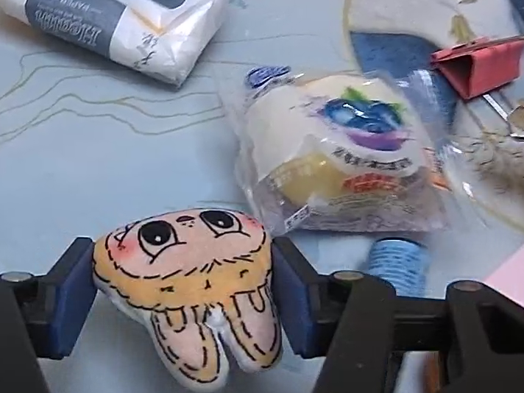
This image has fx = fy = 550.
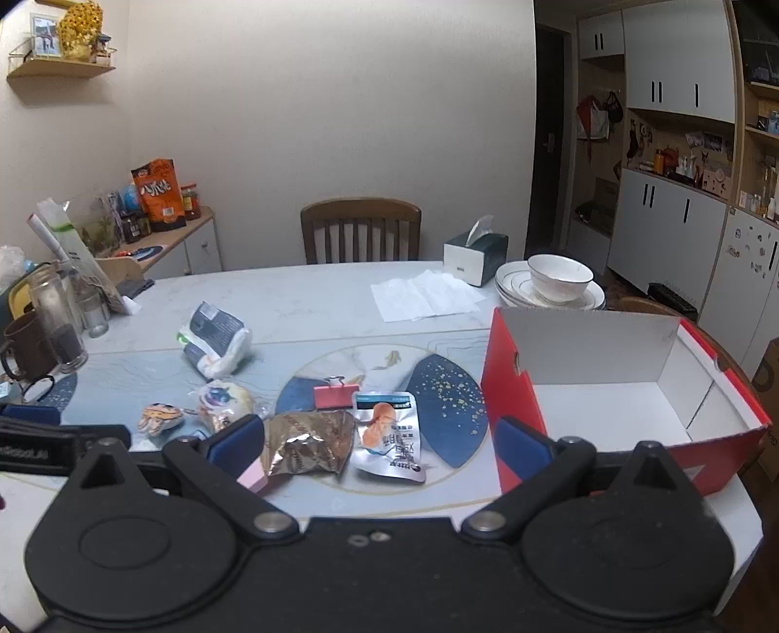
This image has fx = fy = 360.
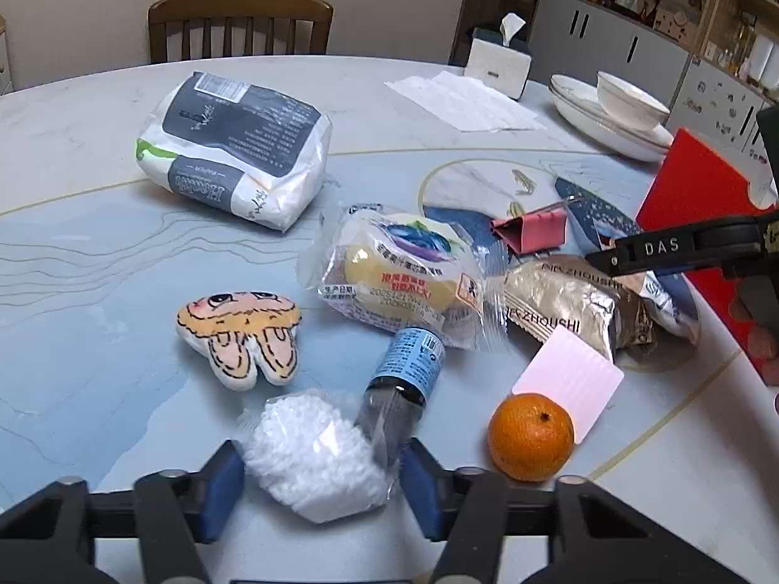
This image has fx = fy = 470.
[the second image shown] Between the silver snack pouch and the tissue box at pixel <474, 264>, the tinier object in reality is the silver snack pouch.
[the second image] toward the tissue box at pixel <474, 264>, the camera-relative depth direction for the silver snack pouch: farther
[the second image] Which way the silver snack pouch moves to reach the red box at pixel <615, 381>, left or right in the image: right.
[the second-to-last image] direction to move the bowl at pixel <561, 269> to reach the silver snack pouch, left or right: left
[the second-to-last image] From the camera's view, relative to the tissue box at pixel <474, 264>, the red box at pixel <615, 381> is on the right.
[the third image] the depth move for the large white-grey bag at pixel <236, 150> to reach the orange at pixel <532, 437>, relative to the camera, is closer
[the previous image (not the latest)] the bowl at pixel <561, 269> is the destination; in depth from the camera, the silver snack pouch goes farther
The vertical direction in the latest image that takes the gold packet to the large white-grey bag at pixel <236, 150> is up.
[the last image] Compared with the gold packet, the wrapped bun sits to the left in the photo.
